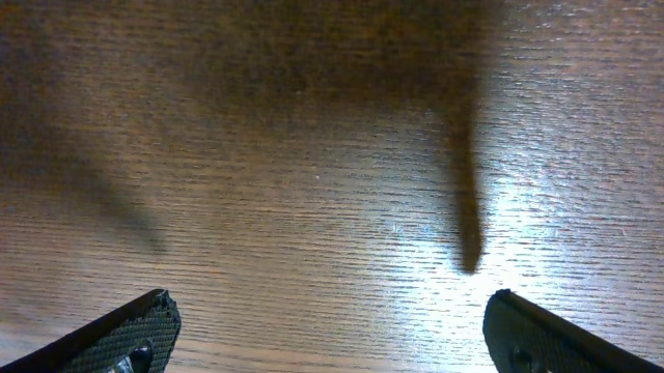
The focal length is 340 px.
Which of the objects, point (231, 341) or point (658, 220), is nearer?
point (658, 220)

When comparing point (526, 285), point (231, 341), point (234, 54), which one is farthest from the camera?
point (231, 341)

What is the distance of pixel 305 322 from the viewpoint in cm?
11.9

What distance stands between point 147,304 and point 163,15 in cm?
6.8

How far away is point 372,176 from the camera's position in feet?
0.290

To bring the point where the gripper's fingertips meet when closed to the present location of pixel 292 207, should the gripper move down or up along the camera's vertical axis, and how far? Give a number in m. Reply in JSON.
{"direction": "up", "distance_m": 0.029}

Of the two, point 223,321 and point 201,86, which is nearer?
point 201,86

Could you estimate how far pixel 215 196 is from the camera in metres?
0.095

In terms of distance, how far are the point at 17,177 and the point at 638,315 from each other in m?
0.195

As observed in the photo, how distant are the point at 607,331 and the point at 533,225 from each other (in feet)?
0.186

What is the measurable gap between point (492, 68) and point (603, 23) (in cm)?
2.2

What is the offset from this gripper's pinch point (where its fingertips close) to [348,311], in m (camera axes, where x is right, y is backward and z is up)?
(0.007, -0.020, -0.008)

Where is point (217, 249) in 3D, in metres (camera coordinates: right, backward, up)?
(-0.035, -0.104, -0.020)

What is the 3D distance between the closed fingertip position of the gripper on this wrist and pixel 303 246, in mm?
19

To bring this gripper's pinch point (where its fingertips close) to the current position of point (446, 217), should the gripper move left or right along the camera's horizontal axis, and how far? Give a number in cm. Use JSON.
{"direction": "right", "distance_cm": 3.3}

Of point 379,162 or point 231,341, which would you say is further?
point 231,341

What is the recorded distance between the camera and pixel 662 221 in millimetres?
91

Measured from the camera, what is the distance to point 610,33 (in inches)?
2.72

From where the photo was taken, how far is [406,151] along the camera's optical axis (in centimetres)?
8.5

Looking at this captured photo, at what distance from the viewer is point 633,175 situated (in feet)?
0.276

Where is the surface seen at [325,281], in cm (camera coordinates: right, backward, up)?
(-0.1, -10.8, -3.1)

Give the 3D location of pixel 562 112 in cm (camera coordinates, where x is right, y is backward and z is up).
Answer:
(5.4, -7.7, 1.7)

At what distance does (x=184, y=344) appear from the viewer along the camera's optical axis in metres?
0.130

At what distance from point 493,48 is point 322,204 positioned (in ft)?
0.182

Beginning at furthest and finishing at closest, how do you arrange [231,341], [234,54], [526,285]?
1. [231,341]
2. [526,285]
3. [234,54]

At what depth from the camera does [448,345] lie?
4.77 inches

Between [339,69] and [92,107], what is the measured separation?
0.204ft
